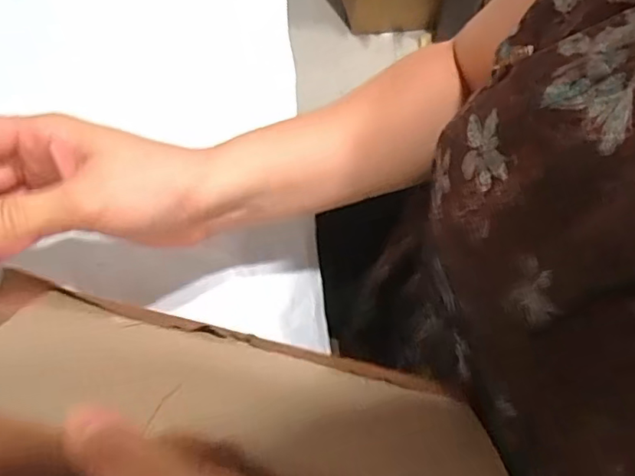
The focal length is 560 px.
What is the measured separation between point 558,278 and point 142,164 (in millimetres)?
192

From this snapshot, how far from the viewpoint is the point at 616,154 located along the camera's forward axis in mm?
186

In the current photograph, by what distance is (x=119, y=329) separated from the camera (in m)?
0.27

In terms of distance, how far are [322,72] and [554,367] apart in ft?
3.93

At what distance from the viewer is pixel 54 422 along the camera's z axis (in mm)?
196

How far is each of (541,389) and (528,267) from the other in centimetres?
4.7

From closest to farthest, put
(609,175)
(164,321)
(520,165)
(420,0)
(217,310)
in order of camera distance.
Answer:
(609,175) < (520,165) < (164,321) < (217,310) < (420,0)

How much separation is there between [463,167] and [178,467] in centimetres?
17.4

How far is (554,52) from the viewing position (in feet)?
0.70

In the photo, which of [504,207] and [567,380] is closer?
[567,380]

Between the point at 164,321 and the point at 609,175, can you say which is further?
the point at 164,321

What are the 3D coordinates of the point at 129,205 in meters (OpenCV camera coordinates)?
(-0.088, -0.016, 0.264)

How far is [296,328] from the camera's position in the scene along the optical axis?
0.40 m

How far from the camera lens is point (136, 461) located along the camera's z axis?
6.68 inches

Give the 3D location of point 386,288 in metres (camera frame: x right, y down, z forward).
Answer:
(0.059, 0.042, 0.480)

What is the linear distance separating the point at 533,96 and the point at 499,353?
0.11 m

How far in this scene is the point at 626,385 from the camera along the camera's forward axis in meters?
0.19

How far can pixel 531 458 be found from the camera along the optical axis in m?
0.23

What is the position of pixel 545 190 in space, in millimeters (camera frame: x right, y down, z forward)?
(88, -18, 215)

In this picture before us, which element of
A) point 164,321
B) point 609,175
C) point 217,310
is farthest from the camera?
point 217,310

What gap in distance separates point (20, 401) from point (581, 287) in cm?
19.8

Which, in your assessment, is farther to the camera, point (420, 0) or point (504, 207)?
point (420, 0)

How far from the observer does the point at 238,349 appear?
281 mm
